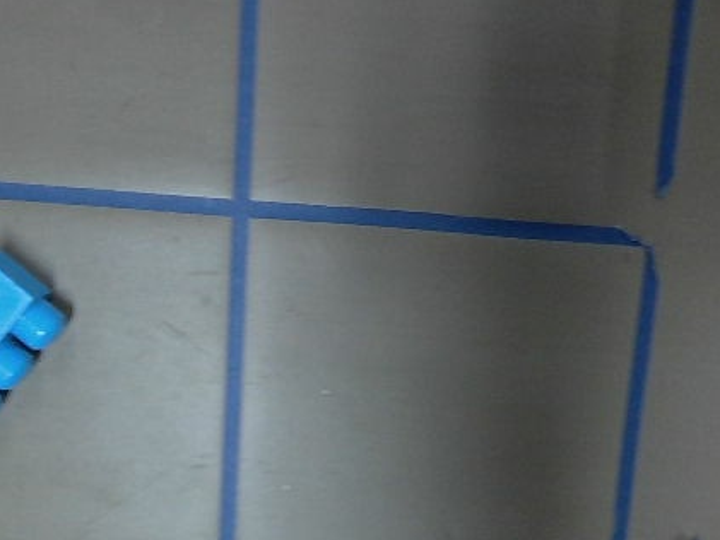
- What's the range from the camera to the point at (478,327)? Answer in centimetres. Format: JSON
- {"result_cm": 47.6}
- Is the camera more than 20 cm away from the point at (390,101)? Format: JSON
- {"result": true}
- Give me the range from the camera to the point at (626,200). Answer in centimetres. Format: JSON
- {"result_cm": 47.1}
